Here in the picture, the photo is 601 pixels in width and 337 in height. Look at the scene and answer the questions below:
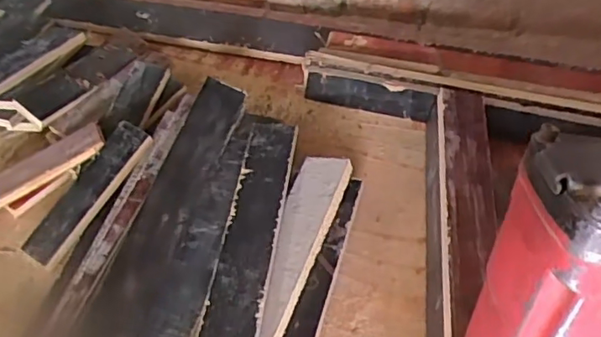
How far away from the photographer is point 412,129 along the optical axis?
0.660m

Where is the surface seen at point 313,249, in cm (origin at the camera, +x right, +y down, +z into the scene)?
(1.2, 7.2, 50.5)

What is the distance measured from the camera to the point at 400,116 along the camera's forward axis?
66.6cm

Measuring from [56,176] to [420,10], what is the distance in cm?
53.2

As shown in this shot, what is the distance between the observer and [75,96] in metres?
0.653

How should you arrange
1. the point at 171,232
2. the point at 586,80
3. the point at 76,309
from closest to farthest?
the point at 76,309, the point at 171,232, the point at 586,80

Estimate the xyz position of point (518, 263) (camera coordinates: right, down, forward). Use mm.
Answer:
(97, 42, 254)

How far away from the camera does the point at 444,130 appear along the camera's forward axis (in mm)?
563

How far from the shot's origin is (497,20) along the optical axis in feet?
2.588

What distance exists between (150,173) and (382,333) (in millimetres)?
264

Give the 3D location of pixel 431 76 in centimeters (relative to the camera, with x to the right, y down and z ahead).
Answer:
(14.8, -10.4, 64.7)

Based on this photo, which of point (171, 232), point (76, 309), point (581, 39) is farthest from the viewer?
point (581, 39)

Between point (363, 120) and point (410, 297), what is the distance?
233mm

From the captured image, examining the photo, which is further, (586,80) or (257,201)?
(586,80)

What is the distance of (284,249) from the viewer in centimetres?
50.0

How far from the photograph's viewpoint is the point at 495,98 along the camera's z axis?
2.047ft

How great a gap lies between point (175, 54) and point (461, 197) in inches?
17.29

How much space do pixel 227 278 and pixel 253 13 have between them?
45.3 cm

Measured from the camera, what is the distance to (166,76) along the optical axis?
66.7 centimetres

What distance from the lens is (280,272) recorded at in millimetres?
486

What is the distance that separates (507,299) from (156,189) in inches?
13.44

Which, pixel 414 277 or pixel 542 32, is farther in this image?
pixel 542 32

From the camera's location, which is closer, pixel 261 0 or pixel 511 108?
pixel 511 108
